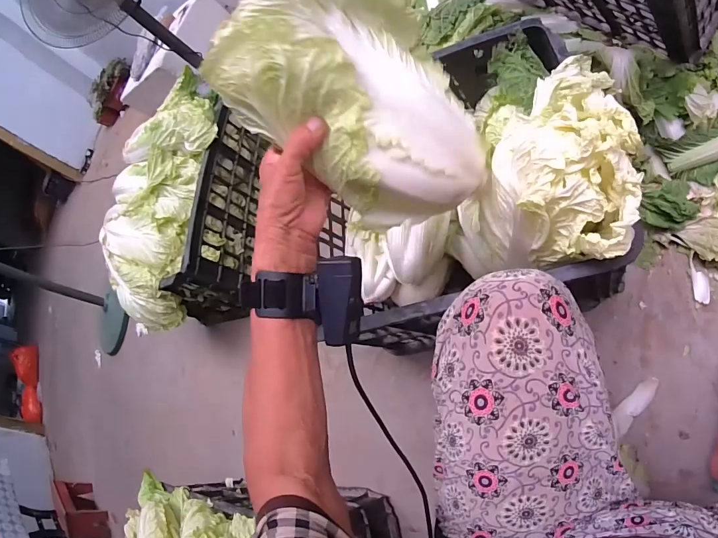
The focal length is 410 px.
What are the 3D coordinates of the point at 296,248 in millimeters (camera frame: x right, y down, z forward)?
(-51, -16, 330)

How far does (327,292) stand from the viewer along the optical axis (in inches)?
12.57

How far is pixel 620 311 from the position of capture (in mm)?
515

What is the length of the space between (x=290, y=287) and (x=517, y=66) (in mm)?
381

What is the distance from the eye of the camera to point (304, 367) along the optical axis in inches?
12.34

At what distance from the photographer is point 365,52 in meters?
0.313

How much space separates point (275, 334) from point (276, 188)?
11.1cm

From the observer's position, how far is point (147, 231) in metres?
0.723

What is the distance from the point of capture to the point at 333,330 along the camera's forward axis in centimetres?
32.1

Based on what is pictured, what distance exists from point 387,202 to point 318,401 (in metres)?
0.184

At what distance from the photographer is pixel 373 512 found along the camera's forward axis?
63.1 centimetres

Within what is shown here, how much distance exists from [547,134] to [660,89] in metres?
0.346

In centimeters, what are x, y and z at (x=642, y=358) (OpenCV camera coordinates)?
(40.4, 14.0, 48.2)

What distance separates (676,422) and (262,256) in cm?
58.5

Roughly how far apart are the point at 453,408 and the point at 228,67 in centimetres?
32.4

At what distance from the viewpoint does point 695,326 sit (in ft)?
1.443

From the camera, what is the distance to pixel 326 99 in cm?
30.8

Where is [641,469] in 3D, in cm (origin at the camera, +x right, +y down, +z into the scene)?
(39.2, 31.5, 44.6)

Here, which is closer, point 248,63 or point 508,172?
point 248,63
